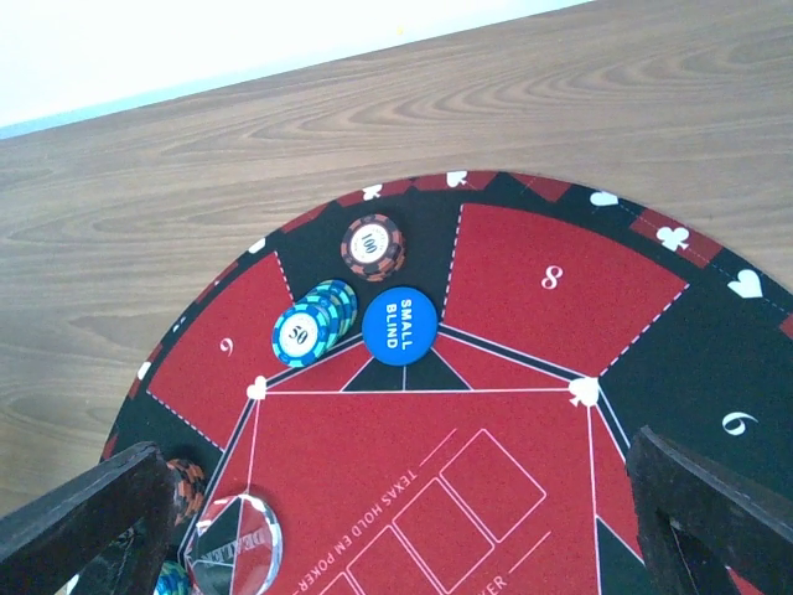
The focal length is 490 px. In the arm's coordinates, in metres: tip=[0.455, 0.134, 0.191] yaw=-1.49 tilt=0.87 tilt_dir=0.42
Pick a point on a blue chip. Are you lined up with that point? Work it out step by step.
Blue chip: pixel (400, 319)
Where the gripper would land if lowered vertically: (525, 470)
Error right in the picture ~ -0.065 m
Error up in the picture ~ 0.088 m
Picture right, in the arm's axes = (cos(yaw), sin(yaw)) = (cos(-1.49), sin(-1.49)) = (0.081, -0.997)
Picture up, in the arm's axes = (-sin(yaw), cos(yaw)) = (0.997, 0.081)
Move = error right * picture right + error up * picture up = -0.065 * (0.081, -0.997) + 0.088 * (0.997, 0.081) = (0.082, 0.072) m
Target = tip + move = (0.455, 0.134) + (0.082, 0.072) = (0.537, 0.206) m
Length of the move = sqrt(0.082**2 + 0.072**2) = 0.109 m
Lined up (within 0.02 m)? 0.109 >= 0.02, so no
